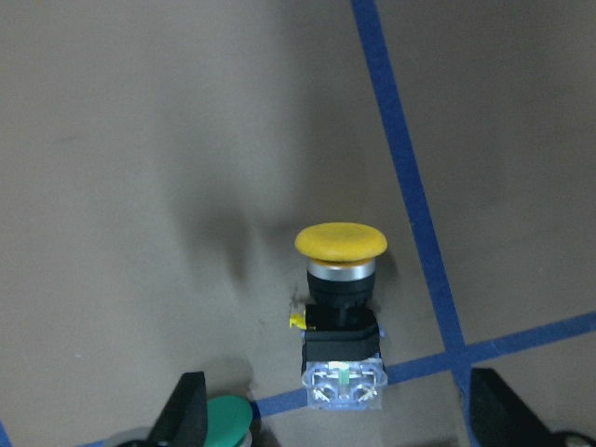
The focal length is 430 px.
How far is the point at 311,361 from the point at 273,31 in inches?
5.45

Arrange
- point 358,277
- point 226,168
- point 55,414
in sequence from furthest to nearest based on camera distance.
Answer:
point 55,414, point 226,168, point 358,277

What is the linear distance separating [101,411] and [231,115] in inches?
6.29

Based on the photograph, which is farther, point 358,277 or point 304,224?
point 304,224

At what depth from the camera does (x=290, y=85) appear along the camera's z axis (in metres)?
0.185

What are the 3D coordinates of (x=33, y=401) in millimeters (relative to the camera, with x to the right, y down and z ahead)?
(-134, 89, 216)

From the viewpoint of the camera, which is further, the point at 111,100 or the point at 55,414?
the point at 55,414

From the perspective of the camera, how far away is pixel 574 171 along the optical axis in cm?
19.0

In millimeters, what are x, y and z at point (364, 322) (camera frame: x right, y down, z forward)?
(27, 40, 179)

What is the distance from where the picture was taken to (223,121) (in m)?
0.188

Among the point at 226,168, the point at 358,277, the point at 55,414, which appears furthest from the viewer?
the point at 55,414

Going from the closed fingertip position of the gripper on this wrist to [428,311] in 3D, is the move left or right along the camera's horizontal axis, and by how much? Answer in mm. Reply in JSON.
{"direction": "right", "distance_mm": 48}

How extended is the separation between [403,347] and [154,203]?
135 mm

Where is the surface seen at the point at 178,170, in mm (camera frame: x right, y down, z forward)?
(-55, -24, 193)

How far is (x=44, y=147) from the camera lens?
0.628ft

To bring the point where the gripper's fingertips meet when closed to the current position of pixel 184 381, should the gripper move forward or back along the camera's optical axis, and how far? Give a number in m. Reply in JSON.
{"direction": "back", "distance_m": 0.023}

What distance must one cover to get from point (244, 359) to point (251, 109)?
118mm

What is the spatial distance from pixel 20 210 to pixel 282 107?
0.422 ft

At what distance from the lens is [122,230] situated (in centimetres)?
19.8

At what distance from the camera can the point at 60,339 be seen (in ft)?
0.687

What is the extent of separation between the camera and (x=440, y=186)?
19.2 centimetres

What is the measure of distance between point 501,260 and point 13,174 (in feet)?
0.738

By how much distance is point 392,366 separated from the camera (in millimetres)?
210

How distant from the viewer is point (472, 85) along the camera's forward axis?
0.602ft

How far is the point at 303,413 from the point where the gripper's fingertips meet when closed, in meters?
0.067

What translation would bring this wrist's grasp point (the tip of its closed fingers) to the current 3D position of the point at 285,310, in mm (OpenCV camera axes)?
(-20, -17, 45)

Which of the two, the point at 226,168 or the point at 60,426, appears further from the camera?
the point at 60,426
